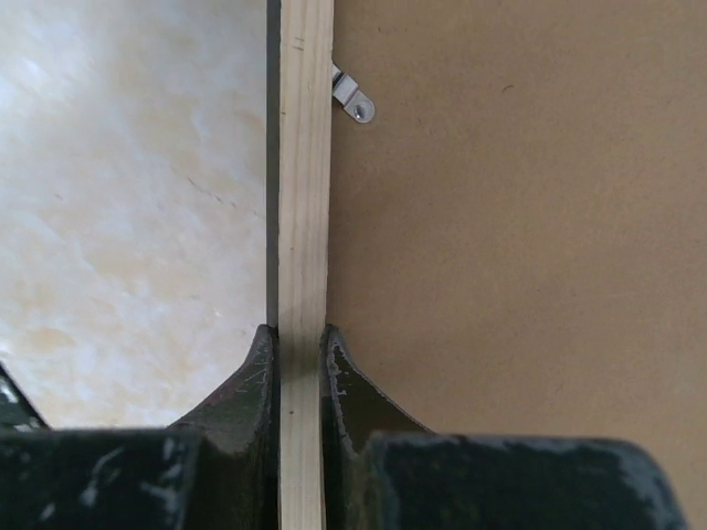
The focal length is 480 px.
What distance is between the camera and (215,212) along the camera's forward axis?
232 mm

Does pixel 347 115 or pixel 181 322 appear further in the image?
pixel 181 322

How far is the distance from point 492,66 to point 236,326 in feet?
0.543

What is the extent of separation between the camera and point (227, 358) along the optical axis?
24.6 cm

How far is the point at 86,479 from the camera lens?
0.030 meters

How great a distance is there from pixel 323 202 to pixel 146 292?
14.4 cm

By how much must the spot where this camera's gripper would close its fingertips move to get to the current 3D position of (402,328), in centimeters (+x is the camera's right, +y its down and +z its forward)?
(3.4, 0.4, 4.5)

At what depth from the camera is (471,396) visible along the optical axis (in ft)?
0.678

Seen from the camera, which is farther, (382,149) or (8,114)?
(8,114)

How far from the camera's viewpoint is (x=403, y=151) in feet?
0.576

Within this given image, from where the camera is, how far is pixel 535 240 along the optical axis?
0.637ft

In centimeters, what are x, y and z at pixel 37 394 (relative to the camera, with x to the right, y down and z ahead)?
(-16.8, 6.9, 24.0)

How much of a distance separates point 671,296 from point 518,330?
0.068 metres

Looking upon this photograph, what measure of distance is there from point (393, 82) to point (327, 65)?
0.147ft

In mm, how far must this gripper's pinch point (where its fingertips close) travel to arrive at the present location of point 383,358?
56

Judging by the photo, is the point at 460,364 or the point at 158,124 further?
the point at 158,124

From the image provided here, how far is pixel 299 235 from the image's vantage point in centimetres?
13.3

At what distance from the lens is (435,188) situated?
18.1 centimetres

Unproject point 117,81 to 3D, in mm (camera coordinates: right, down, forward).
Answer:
(-111, -87, 217)

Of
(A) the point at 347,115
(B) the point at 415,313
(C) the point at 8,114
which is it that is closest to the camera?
(A) the point at 347,115

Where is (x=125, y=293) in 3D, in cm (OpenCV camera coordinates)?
(-11.6, 1.4, 23.5)

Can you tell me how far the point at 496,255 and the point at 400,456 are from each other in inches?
6.68

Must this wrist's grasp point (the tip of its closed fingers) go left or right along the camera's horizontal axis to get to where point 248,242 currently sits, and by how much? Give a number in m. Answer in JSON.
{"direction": "left", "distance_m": 0.038}

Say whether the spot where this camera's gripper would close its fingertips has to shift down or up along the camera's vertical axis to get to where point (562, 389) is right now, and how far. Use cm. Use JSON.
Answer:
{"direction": "down", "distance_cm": 3.3}

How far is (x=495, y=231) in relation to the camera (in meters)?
0.190

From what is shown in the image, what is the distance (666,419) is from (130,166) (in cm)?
27.8

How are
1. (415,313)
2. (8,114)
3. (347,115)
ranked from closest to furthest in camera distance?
(347,115), (415,313), (8,114)
